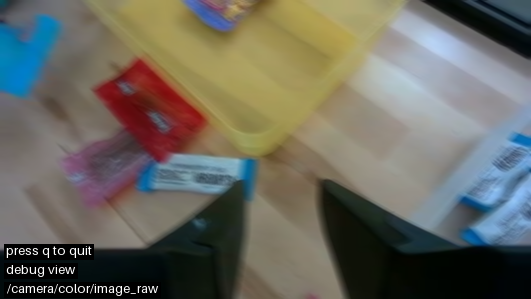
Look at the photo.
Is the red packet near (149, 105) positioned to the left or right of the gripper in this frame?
From the hand's current position, the red packet near (149, 105) is to the left.
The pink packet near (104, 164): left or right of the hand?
The pink packet near (104, 164) lies to the gripper's left.
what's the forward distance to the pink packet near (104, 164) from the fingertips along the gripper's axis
The fingertips would draw level with the pink packet near (104, 164) after a forward move of 4.1 inches.
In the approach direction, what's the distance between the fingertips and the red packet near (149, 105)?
Along where the gripper points, the separation between its tips and the red packet near (149, 105) is 5.4 inches.
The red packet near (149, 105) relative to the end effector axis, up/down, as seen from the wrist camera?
The vertical component of the red packet near (149, 105)'s offset from the gripper axis, in the wrist image, is 0.3 inches up.
